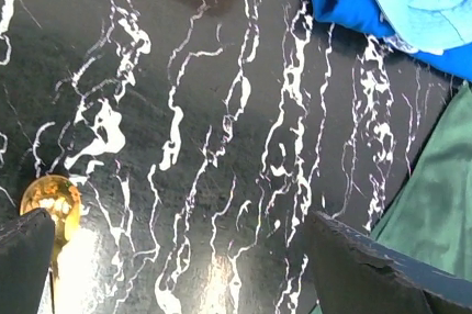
what is distance of the gold spoon near x=52, y=193 to the camera
A) 243.1 centimeters B) 55.9 centimeters C) 26.8 centimeters D) 116.6 centimeters

C

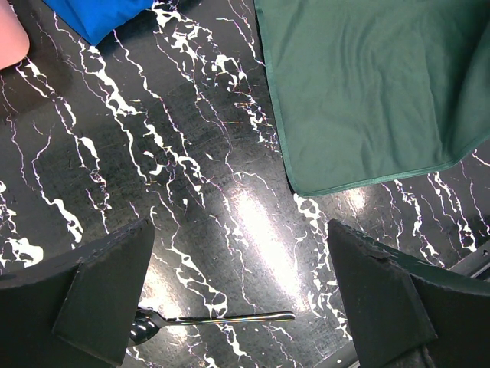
what is distance of the royal-blue cloth near x=93, y=18 to the camera
A) 18.3 centimeters B) 50.5 centimeters C) 30.4 centimeters D) 83.8 centimeters

C

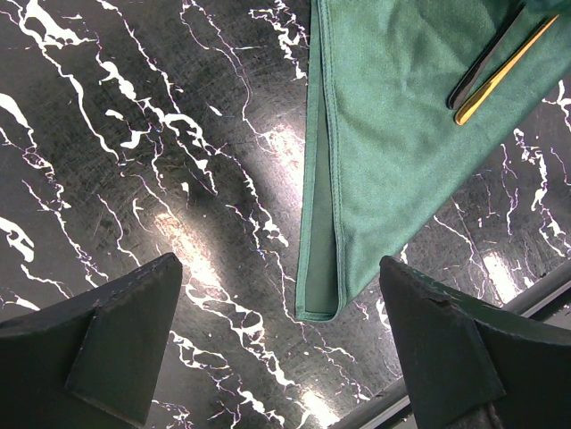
what is distance of the dark shiny spoon near x=459, y=96 to the camera
A) 27.8 centimeters B) 19.8 centimeters

A

